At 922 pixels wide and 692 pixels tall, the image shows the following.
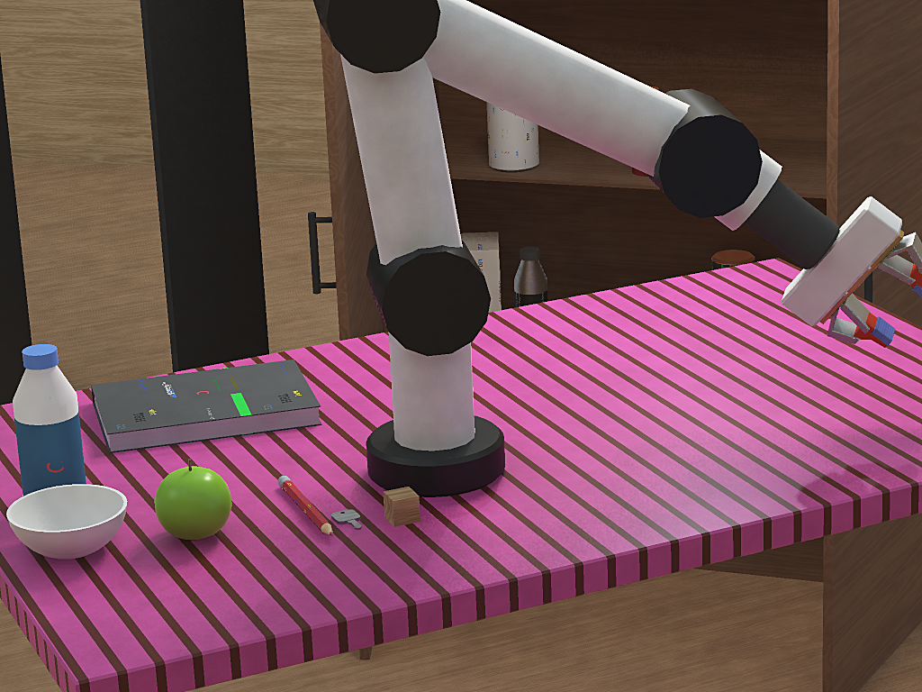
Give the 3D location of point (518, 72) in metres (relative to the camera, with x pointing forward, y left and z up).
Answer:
(2.045, -0.049, 0.233)

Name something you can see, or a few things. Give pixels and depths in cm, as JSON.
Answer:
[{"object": "bowl", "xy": [67, 519], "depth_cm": 206.8}, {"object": "bottle", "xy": [47, 423], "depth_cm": 207.4}]

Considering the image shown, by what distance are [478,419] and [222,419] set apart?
25.0cm

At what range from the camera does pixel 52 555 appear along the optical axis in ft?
6.571

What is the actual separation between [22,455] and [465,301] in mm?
411

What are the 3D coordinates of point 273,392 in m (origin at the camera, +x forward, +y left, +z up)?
(2.318, 0.181, -0.045)

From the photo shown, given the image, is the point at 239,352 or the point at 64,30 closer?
the point at 239,352

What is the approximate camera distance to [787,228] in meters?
2.160

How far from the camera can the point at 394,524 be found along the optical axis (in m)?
2.052

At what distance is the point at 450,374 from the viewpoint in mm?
2099

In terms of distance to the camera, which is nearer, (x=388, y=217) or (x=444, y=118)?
(x=388, y=217)

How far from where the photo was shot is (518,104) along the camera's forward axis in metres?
2.066

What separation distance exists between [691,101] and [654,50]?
1.497m

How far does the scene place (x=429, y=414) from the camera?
210.6 centimetres

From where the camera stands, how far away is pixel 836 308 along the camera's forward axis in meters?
2.203

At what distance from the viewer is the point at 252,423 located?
7.441 ft

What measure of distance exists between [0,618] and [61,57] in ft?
8.619

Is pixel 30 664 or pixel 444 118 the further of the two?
pixel 444 118
